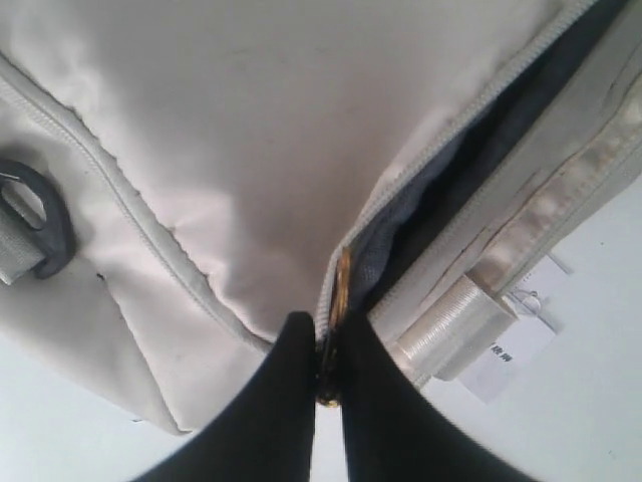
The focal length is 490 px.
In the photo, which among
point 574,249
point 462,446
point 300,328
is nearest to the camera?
point 462,446

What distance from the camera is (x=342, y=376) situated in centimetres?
8.8

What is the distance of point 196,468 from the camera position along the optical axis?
2.39 inches

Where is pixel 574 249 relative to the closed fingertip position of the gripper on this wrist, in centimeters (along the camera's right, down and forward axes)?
(17.3, -1.1, 22.2)

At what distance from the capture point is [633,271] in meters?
0.340

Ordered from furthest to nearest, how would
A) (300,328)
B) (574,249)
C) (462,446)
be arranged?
1. (574,249)
2. (300,328)
3. (462,446)

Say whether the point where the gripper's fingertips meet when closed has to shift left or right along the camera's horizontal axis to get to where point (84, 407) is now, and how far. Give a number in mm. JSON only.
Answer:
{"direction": "left", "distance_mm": 185}

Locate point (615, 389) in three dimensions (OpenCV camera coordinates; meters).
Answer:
(0.208, 0.120, 0.351)

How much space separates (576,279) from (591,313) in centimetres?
2.7

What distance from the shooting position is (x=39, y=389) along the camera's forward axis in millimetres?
393

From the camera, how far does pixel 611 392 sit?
1.152 ft

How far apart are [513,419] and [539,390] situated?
29 millimetres

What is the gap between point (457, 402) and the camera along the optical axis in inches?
14.37

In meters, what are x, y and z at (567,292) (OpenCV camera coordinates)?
(0.172, 0.051, 0.346)

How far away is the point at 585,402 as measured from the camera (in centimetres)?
35.4

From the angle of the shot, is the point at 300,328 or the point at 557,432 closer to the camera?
the point at 300,328

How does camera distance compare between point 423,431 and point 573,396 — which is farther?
point 573,396

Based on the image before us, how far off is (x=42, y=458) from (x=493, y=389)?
35.4cm

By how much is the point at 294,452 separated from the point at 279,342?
35 millimetres

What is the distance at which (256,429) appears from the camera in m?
0.070

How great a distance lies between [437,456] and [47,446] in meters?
0.431

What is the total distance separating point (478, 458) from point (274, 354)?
0.043 metres

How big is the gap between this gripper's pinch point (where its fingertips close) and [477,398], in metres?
0.286

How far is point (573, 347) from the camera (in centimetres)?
35.0

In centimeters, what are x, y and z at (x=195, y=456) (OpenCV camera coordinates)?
(-1.6, 3.1, 6.4)

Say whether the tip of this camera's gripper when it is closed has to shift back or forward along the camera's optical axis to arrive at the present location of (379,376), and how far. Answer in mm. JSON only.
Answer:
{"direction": "back", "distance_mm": 34}

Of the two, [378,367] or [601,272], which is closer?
[378,367]
